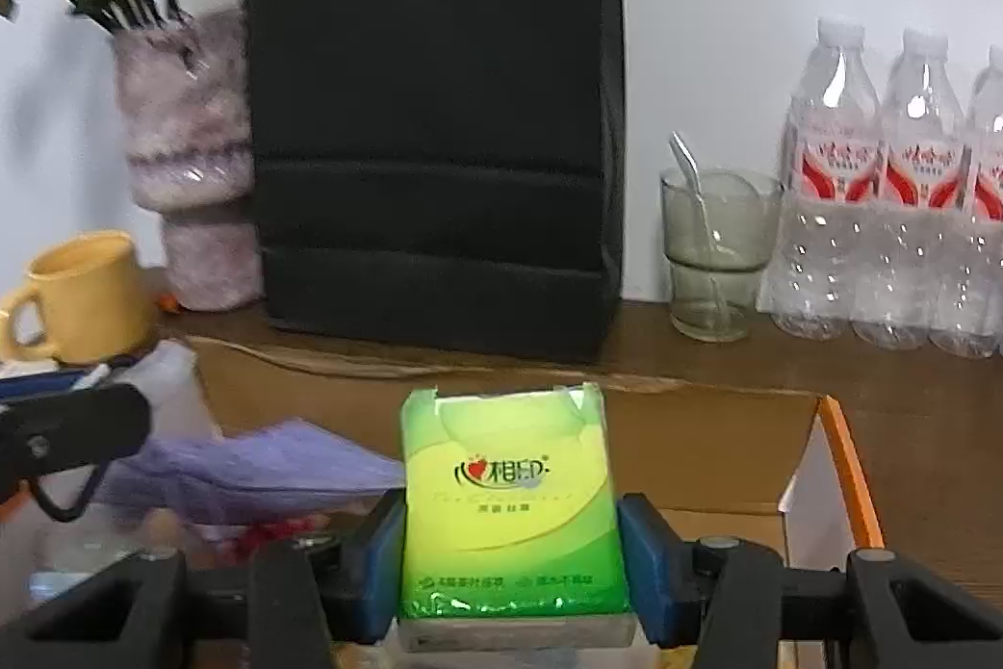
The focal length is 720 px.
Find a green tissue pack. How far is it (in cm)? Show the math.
Location: (512, 507)
Endpoints: (407, 506), (614, 499)
Size in pixels = sqrt((614 - 407)**2 + (506 - 499)**2) = 207 px
Real size ~ 4.1 cm
Distance = focal length * real size / size in pixels = 720 * 4.1 / 207 = 14.3 cm
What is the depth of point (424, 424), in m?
0.15
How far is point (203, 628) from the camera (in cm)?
8.5
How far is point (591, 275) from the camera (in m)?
0.45
